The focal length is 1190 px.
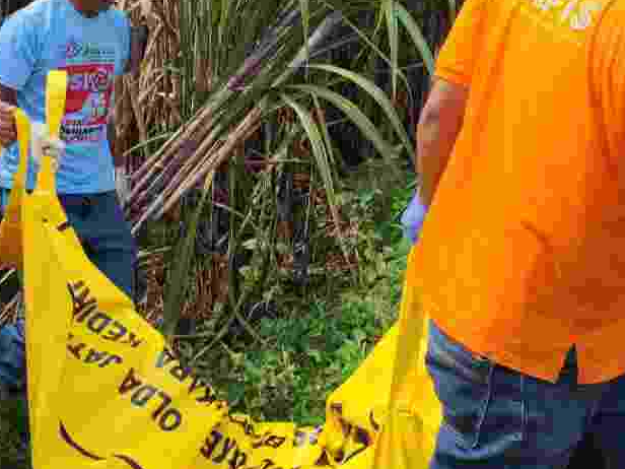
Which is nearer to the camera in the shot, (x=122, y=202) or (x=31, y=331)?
(x=31, y=331)

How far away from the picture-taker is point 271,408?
320 centimetres

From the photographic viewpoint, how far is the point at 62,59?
3.22 meters

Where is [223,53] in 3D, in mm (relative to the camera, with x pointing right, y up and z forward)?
(-236, 485, 3174)

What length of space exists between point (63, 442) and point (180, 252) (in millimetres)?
1040

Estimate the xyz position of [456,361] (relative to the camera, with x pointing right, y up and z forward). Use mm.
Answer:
(230, -202, 1902)

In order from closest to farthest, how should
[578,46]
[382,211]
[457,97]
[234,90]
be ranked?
[578,46] → [457,97] → [234,90] → [382,211]

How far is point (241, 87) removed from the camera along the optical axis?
3.18 m

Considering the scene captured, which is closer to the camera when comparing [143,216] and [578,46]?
[578,46]

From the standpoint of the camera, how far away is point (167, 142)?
10.8 ft

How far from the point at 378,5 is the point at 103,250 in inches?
40.9

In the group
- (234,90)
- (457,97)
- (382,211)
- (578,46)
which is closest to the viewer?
(578,46)

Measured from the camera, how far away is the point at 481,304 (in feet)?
6.09

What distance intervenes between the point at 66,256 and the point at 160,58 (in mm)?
1116

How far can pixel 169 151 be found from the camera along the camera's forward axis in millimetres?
3232

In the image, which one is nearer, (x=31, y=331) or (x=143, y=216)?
(x=31, y=331)

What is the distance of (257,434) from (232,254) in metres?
0.98

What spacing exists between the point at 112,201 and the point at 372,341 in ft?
2.71

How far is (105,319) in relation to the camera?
243 centimetres

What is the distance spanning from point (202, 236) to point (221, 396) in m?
0.53

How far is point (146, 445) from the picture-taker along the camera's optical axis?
2.42 m

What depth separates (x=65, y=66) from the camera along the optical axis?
3.23m

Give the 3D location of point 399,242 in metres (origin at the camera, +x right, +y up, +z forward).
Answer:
(0.28, -0.02, 3.85)
